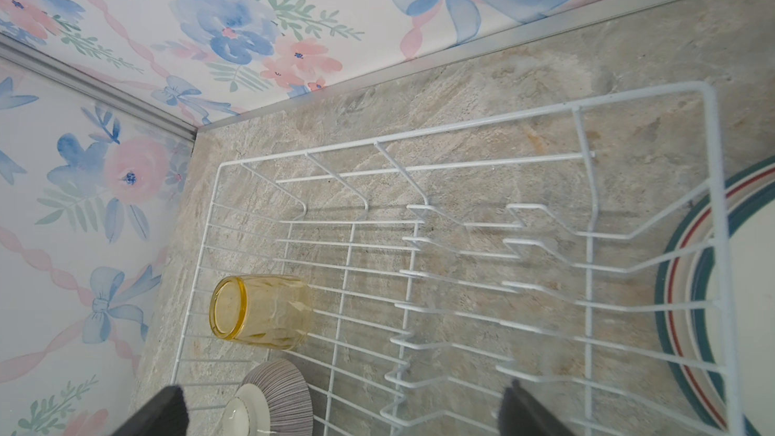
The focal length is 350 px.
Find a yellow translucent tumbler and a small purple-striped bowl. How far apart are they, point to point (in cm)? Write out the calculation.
Yellow translucent tumbler: at (261, 313), depth ≈ 36.8 cm
Small purple-striped bowl: at (281, 418), depth ≈ 36.0 cm
Gap across the image ≈ 10.1 cm
Depth gap = 36.8 - 36.0 = 0.8 cm
Straight-line distance = √(gap across the image² + depth gap²) = √(10.1² + 0.8²) = 10.1 cm
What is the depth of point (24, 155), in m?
0.634
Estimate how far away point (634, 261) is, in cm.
26.1
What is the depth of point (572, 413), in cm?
26.2
